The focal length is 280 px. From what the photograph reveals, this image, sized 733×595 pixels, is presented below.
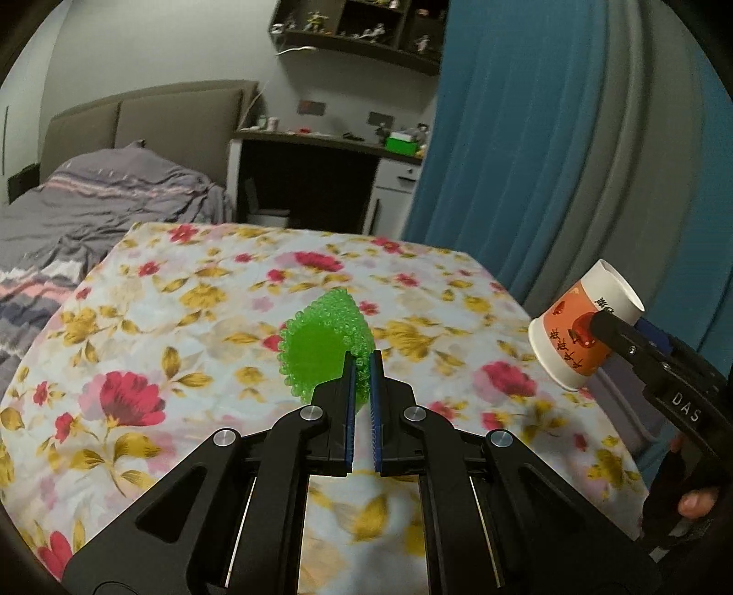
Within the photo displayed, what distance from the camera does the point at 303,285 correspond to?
400mm

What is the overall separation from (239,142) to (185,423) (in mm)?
1236

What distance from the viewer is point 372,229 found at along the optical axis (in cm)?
143.0

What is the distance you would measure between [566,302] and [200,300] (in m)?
0.388

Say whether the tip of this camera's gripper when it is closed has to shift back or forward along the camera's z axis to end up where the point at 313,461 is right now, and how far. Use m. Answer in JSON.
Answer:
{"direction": "back", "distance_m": 0.071}

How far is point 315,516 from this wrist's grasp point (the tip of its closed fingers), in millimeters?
134

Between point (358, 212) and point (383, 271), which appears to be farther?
point (358, 212)

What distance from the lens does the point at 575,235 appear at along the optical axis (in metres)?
0.492

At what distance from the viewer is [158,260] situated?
0.367 metres

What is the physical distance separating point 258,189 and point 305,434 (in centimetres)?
164.8

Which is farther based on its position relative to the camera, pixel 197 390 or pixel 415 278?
pixel 415 278

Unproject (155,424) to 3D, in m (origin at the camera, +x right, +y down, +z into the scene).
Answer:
(-0.178, 0.114, 0.168)

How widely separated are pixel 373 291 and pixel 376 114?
1641 millimetres

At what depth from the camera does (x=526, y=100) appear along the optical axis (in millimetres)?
593

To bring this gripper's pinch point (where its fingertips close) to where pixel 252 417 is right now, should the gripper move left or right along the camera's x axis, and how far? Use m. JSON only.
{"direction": "left", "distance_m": 0.096}

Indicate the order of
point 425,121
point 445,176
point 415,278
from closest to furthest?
point 415,278 → point 445,176 → point 425,121

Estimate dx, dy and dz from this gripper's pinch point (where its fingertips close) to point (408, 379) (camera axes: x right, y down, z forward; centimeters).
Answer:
(5.0, 6.1, 16.1)

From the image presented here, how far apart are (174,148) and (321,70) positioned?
1002mm

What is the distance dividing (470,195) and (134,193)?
1.436 metres

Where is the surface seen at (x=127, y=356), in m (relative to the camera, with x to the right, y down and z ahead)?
(-0.251, 0.069, 0.211)

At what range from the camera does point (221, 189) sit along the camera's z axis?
1.152m

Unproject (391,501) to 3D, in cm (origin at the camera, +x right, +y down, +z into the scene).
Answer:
(2.3, 16.4, 17.2)

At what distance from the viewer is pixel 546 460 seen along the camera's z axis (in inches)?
8.38

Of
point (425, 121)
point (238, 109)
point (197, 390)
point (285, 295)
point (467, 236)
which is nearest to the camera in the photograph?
point (197, 390)

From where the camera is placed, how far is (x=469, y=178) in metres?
0.912

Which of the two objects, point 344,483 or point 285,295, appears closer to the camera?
point 344,483

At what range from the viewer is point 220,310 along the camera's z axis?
12.31 inches
